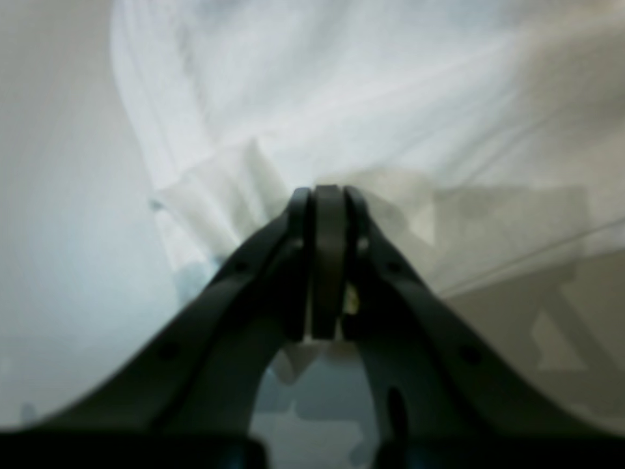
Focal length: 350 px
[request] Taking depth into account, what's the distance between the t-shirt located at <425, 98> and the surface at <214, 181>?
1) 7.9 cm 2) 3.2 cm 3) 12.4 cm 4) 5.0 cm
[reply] 1) 7.9 cm
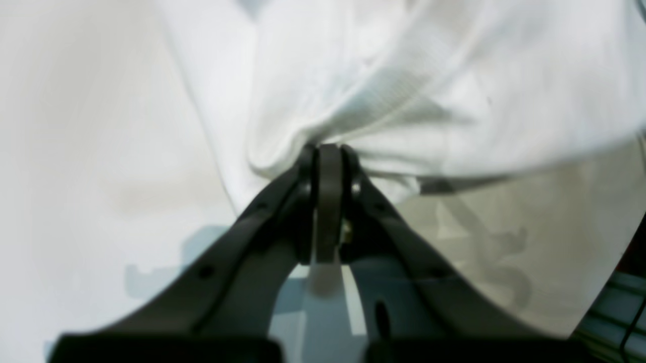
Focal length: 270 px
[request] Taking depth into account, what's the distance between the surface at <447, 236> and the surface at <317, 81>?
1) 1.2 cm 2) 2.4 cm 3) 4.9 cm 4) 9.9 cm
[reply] 4) 9.9 cm
